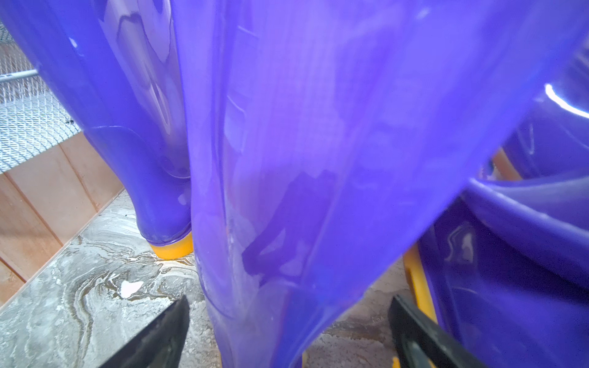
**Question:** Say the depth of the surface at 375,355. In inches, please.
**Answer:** Depth: 6.8 in.

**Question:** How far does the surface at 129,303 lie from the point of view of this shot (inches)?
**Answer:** Roughly 7.9 in.

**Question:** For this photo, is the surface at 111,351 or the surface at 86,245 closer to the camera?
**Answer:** I'd say the surface at 111,351.

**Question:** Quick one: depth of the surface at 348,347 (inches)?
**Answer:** Depth: 7.0 in.

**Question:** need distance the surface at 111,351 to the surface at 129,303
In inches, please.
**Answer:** 1.5 in

